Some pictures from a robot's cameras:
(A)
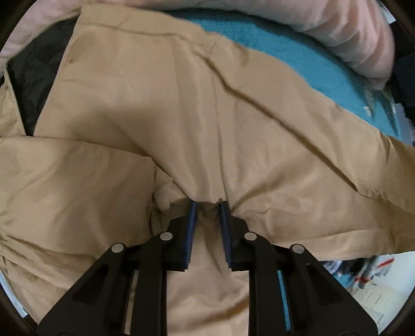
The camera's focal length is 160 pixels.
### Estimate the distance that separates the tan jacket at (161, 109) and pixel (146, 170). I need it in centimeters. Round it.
around 4 centimetres

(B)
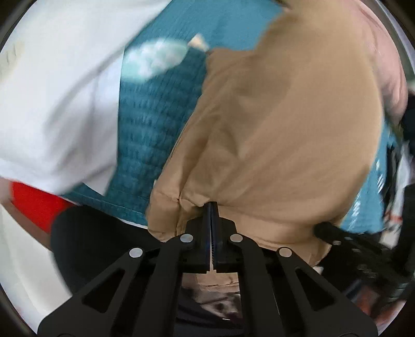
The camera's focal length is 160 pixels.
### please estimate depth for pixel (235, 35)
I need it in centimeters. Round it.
around 20 centimetres

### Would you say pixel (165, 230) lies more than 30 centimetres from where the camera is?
no

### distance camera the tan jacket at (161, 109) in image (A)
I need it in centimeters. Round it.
around 10 centimetres

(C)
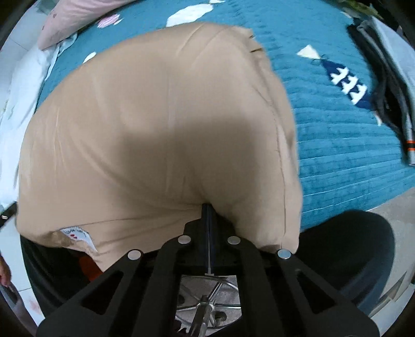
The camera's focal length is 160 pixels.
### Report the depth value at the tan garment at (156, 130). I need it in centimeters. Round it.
around 12 centimetres

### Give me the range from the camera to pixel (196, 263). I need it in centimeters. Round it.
around 7 centimetres

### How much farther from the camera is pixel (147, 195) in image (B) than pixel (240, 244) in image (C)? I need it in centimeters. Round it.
9 centimetres

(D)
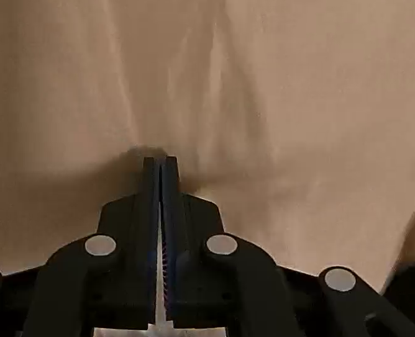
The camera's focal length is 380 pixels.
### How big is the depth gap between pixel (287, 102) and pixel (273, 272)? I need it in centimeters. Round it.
around 8 centimetres

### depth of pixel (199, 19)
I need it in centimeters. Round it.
around 14 centimetres

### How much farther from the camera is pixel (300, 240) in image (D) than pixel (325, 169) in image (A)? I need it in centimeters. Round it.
6 centimetres

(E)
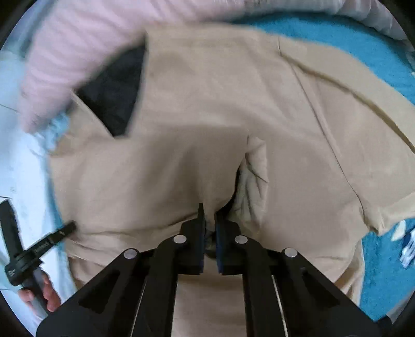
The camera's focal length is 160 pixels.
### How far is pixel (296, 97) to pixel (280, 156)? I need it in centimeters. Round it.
around 6 centimetres

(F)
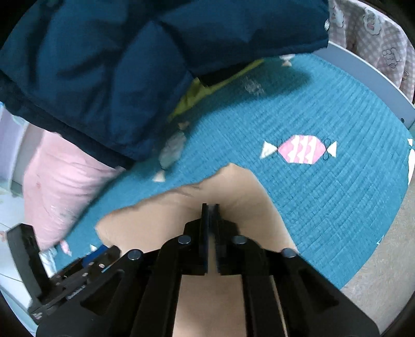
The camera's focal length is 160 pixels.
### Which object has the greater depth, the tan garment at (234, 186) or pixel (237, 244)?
the tan garment at (234, 186)

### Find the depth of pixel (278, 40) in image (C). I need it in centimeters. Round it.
around 14 centimetres

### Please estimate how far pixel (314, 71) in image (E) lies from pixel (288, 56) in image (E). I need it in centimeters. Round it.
around 3 centimetres

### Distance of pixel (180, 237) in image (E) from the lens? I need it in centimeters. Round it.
around 8 centimetres

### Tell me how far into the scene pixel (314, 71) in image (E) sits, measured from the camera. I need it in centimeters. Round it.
around 11 centimetres

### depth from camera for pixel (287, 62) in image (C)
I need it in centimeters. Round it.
around 13 centimetres

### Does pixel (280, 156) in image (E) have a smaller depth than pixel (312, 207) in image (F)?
yes

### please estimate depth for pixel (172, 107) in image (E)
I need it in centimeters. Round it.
around 14 centimetres

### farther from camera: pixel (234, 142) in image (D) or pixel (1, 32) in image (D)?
pixel (234, 142) in image (D)

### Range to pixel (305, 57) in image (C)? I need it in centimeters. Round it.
around 13 centimetres

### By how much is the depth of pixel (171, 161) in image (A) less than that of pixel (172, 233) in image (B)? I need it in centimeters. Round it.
3 centimetres

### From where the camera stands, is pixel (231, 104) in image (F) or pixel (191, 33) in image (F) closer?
pixel (191, 33) in image (F)

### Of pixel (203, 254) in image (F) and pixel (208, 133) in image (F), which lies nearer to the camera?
pixel (203, 254) in image (F)

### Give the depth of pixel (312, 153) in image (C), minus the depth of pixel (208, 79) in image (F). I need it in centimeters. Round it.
-25 centimetres

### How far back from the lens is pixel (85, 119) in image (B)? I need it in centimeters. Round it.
around 14 centimetres

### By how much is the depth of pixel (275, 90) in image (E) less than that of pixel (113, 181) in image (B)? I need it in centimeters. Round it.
3 centimetres

